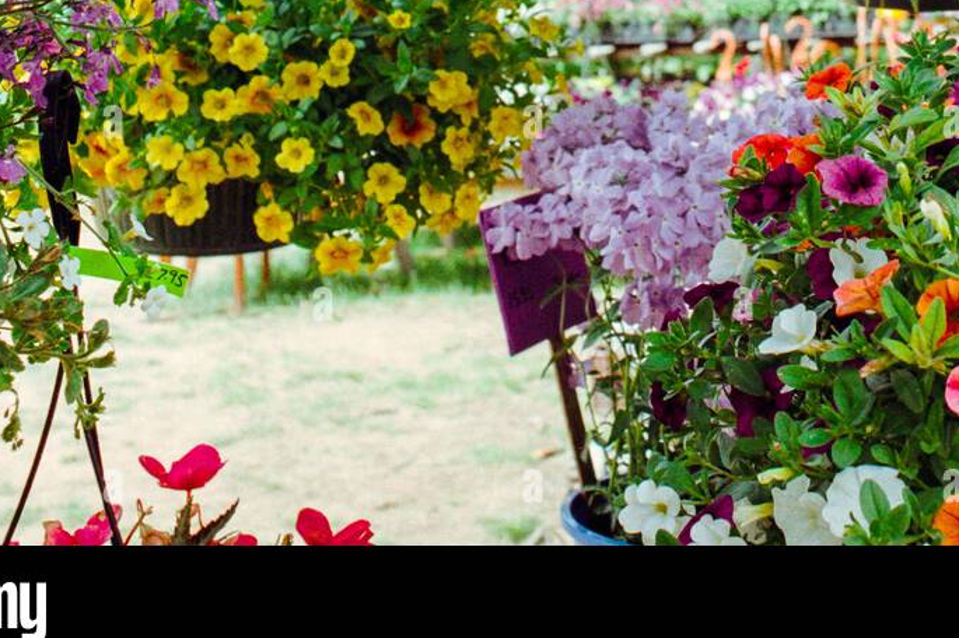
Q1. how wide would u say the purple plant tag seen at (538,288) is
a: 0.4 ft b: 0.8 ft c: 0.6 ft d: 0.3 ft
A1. d

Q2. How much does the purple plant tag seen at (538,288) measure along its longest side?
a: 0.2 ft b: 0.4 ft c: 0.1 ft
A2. b

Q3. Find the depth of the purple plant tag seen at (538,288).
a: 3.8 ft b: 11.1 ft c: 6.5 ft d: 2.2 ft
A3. c

